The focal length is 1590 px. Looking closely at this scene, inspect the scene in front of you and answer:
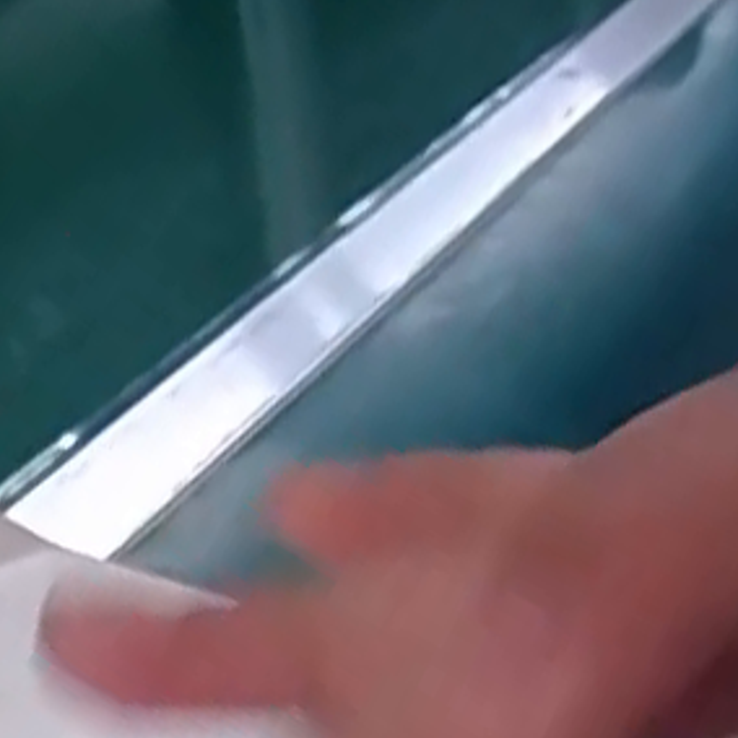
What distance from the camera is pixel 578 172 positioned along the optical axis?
2.056 ft

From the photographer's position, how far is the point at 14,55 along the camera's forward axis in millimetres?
1726

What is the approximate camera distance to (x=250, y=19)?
1306mm

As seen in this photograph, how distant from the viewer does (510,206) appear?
59.7cm

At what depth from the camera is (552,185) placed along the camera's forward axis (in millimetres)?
612

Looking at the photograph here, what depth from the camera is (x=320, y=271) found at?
65.6cm
